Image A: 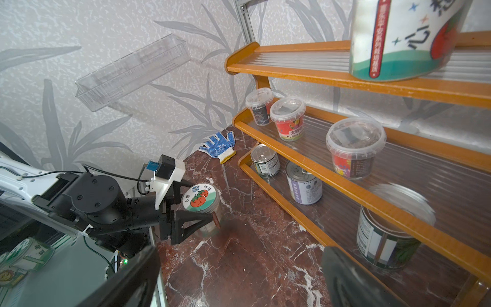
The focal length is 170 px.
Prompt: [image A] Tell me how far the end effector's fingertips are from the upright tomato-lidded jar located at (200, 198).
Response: 12 in

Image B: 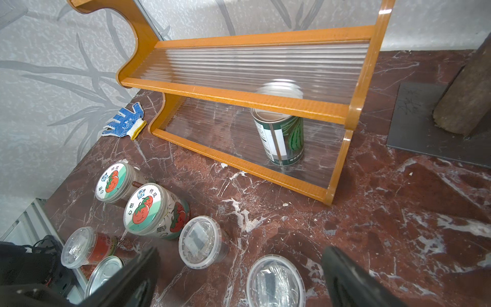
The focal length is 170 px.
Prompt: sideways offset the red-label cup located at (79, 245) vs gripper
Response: Left 13 in

